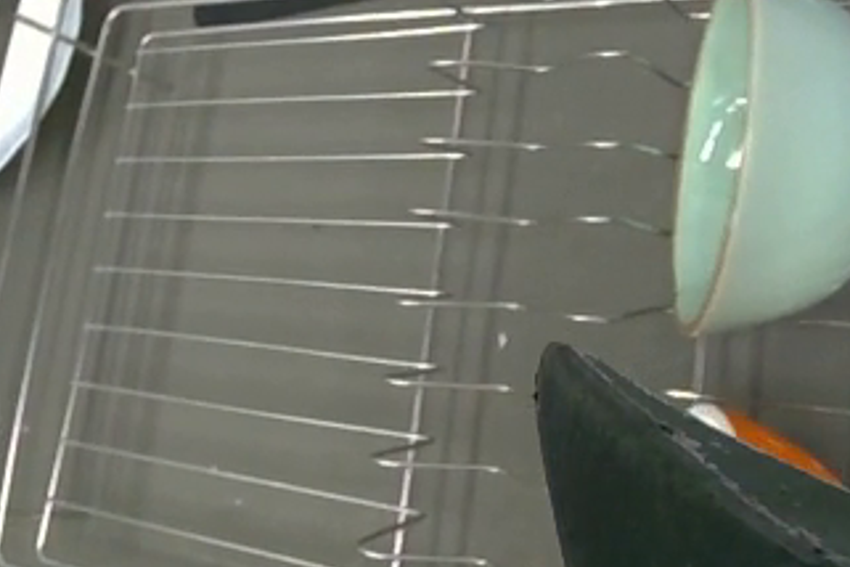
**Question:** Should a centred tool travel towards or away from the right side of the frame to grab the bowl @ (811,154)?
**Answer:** towards

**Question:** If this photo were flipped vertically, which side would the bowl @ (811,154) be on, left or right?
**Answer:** right

